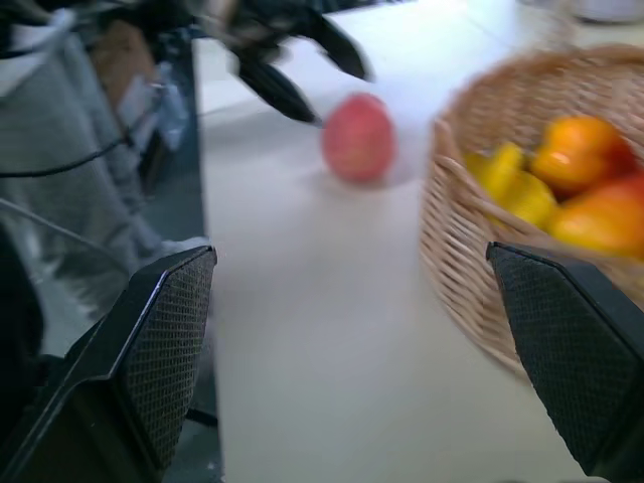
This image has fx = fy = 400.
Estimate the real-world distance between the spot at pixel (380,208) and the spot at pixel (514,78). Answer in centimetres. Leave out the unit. 13.3
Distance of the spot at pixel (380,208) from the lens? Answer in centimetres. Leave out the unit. 32.9
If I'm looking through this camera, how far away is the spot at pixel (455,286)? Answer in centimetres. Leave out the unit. 23.0
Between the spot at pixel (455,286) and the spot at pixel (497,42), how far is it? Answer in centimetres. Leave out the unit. 44.9
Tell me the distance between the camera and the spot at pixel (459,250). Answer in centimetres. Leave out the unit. 21.2
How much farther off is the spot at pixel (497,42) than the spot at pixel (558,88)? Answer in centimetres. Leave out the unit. 25.1
